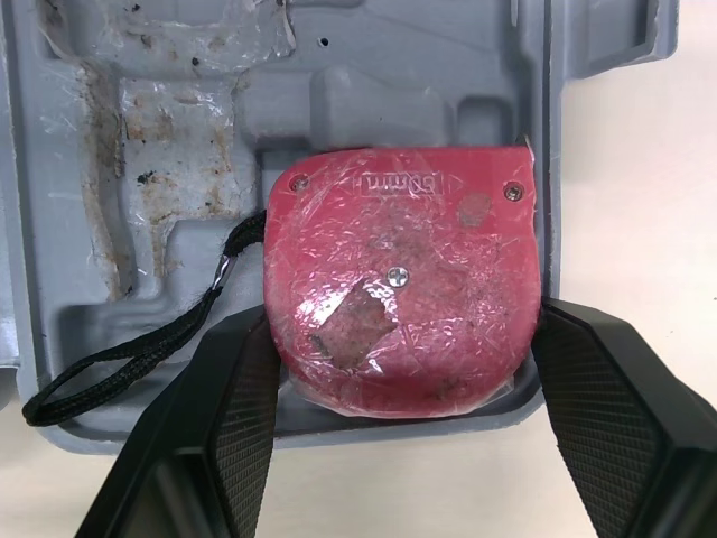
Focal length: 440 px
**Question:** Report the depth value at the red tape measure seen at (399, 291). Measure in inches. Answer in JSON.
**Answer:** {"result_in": 3.5}

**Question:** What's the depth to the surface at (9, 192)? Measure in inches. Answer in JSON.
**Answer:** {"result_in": 3.8}

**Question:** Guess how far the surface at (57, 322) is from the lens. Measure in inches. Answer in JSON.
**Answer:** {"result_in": 3.9}

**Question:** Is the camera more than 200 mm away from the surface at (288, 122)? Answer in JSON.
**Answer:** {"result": false}

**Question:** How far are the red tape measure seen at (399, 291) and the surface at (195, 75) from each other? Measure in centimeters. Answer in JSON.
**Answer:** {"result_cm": 7.1}

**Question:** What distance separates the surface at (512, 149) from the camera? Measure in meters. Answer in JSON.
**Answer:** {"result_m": 0.092}

